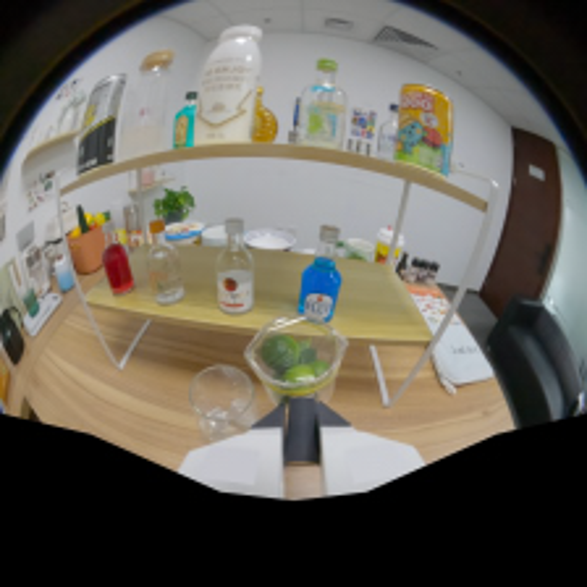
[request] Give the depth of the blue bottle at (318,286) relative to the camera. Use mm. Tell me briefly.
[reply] Roughly 217 millimetres from the viewpoint.
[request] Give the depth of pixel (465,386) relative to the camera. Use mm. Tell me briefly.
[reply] Roughly 347 millimetres from the viewpoint.
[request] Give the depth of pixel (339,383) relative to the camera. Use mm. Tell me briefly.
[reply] Roughly 360 millimetres from the viewpoint.
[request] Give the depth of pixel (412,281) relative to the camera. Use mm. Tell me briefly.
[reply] Roughly 687 millimetres from the viewpoint.
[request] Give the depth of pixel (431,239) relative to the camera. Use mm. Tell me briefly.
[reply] Roughly 1996 millimetres from the viewpoint.
